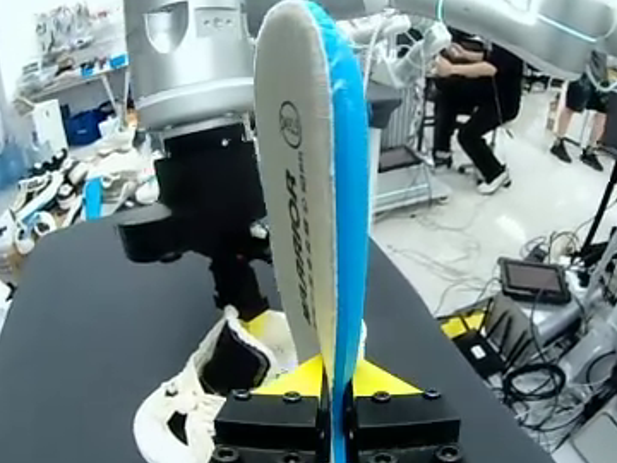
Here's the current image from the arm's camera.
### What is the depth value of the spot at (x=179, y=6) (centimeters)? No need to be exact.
20

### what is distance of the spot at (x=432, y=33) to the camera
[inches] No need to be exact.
59

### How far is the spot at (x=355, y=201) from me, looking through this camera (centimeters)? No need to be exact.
8

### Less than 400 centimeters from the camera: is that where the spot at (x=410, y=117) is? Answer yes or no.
yes

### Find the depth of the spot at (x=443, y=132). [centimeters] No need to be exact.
249

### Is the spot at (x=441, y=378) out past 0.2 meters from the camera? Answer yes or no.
yes

